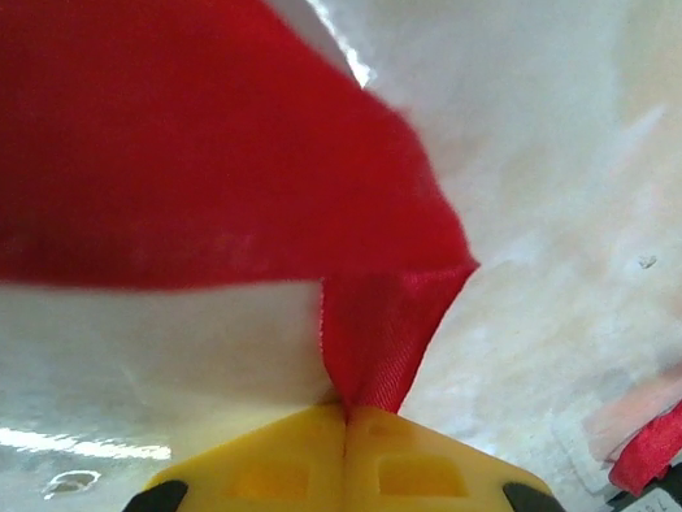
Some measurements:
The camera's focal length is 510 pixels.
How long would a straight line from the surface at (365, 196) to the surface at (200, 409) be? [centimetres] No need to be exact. 4 cm
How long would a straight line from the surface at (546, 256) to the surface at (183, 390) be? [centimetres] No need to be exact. 6 cm
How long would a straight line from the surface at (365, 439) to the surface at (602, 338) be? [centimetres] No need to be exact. 8 cm
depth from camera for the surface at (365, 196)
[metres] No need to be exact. 0.05 m
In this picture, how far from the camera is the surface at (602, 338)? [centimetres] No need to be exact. 12 cm
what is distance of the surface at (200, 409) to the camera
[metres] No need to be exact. 0.07 m
